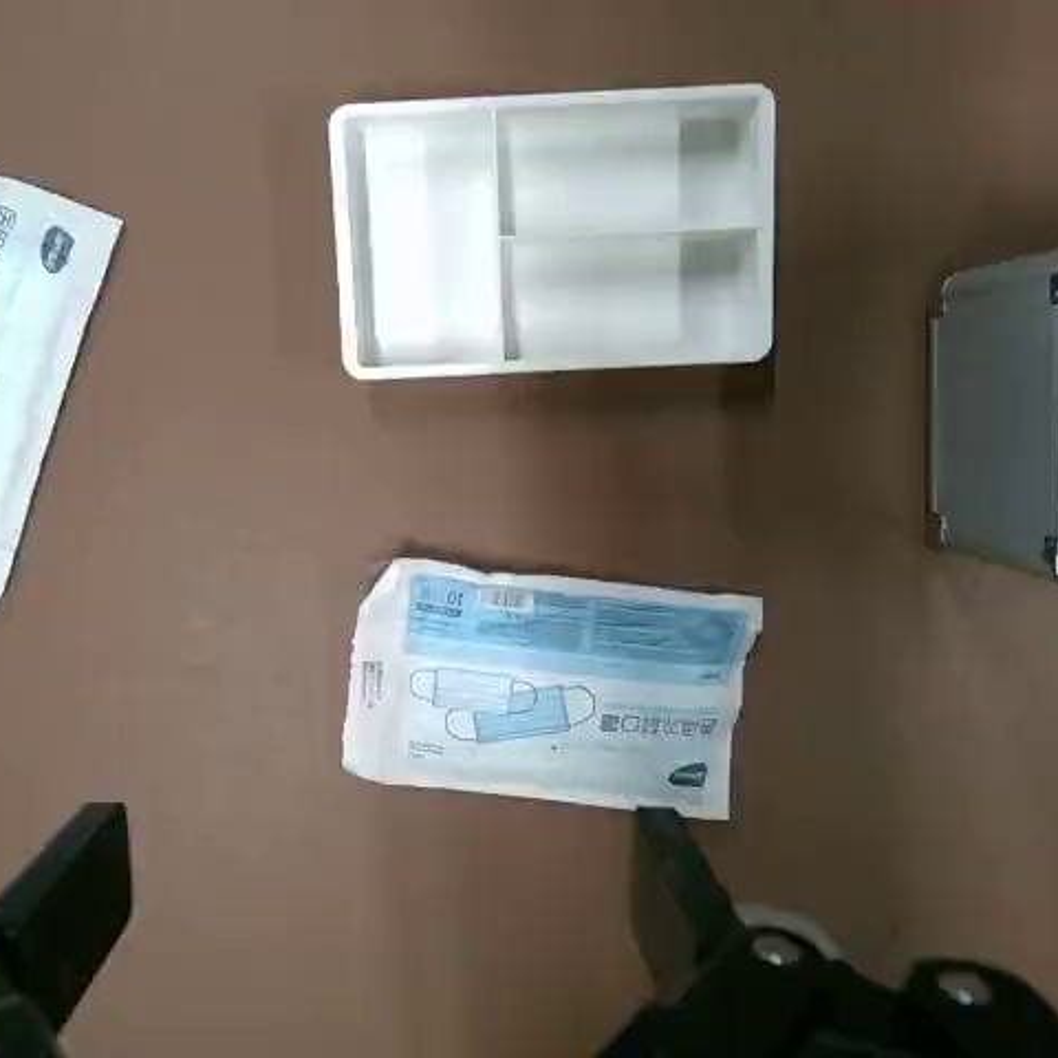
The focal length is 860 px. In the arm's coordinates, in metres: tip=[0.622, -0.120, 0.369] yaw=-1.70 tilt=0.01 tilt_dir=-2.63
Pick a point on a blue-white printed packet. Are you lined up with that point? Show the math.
Blue-white printed packet: pixel (549, 682)
Spot straight below the gripper: (423, 542)
Gap right in the picture ≈ 0.075 m
Gap up in the picture ≈ -0.083 m
Picture right, in the arm's axes = (cos(yaw), sin(yaw)) = (cos(-1.70), sin(-1.70)) = (-0.129, -0.992)
Picture up, in the arm's axes = (-sin(yaw), cos(yaw)) = (0.992, -0.129)
Move = gap right · picture right + gap up · picture up = 0.075 · (-0.129, -0.992) + (-0.083) · (0.992, -0.129) = (-0.092, -0.064) m
Target = tip + move = (0.622, -0.120) + (-0.092, -0.064) = (0.530, -0.184) m
Length of the move = √((-0.092)² + (-0.064)²) = 0.112 m
Lined up (within 0.02 m)? 0.112 ≥ 0.02, so no
